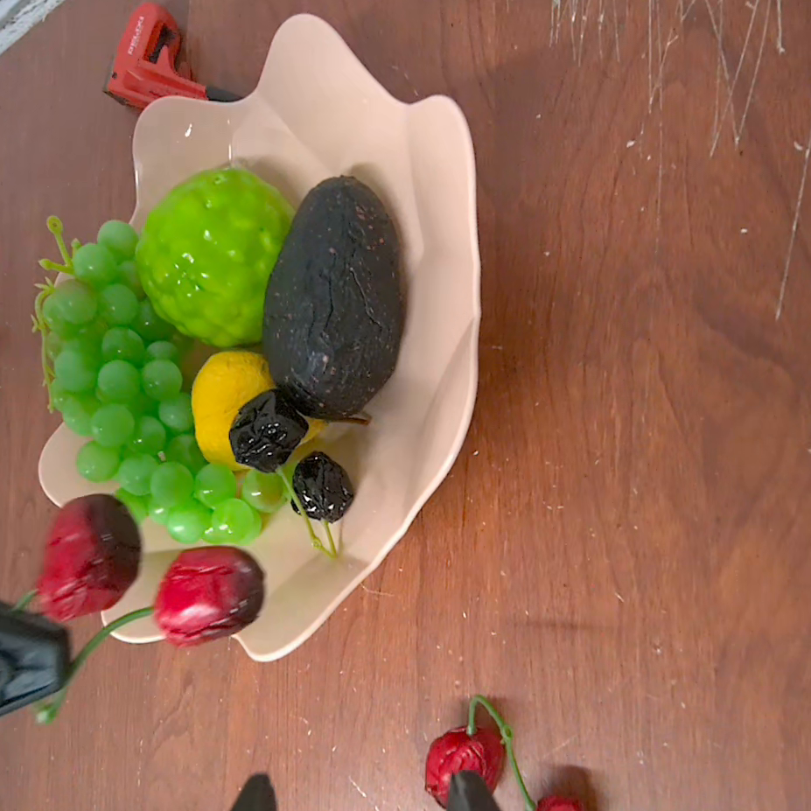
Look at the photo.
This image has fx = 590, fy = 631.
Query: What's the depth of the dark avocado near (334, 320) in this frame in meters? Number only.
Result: 0.23
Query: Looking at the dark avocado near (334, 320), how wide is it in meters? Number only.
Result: 0.06
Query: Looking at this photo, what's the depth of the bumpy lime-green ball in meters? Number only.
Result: 0.25
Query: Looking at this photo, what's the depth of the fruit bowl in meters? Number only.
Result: 0.26
